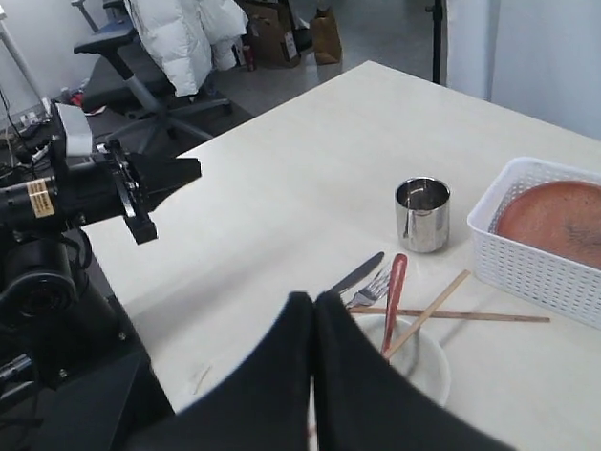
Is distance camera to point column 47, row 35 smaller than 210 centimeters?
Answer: Nope
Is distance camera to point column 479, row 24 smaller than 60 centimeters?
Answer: Nope
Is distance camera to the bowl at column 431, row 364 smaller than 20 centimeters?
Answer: Nope
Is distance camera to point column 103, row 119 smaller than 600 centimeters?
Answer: Yep
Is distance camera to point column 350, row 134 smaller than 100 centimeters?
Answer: Yep
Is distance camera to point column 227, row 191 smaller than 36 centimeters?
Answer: Nope
